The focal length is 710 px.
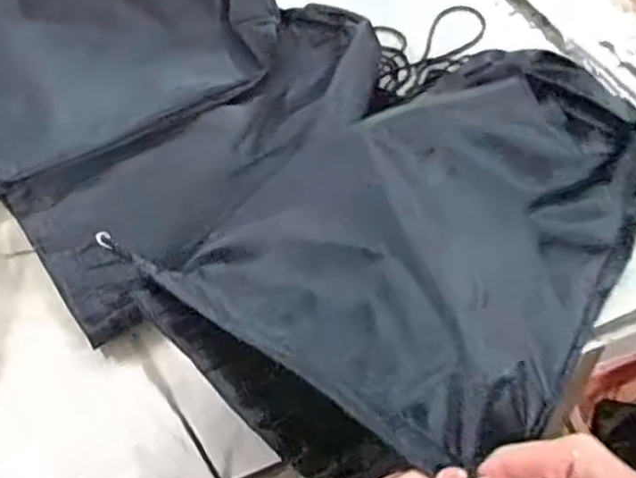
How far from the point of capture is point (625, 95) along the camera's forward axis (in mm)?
715

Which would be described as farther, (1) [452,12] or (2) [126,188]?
(1) [452,12]

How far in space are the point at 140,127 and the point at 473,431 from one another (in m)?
0.467

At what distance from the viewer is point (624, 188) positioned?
1.994 ft

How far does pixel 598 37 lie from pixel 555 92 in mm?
186

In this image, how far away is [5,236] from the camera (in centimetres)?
64.0

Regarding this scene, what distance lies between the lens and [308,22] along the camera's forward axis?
30.03 inches

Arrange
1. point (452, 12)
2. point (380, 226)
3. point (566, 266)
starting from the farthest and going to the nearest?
point (452, 12), point (566, 266), point (380, 226)

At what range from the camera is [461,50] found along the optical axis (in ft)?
2.590

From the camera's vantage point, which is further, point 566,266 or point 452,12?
point 452,12

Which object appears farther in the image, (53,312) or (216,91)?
(216,91)

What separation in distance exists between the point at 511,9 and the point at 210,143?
0.386m

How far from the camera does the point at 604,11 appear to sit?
0.792 metres

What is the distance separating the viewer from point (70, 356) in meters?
0.565

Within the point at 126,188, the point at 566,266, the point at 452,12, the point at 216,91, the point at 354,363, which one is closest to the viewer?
the point at 354,363

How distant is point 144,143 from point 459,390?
1.405 ft

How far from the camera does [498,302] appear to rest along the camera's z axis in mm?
493

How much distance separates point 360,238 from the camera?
1.589 feet

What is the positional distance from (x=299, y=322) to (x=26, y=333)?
0.265m

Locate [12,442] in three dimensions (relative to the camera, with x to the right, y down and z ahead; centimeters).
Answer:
(-22.8, 15.1, 52.4)

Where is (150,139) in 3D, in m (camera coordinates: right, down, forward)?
(-0.171, -0.101, 0.709)

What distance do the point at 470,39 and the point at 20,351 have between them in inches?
22.36

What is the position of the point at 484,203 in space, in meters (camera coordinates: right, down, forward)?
(0.128, -0.028, 0.553)
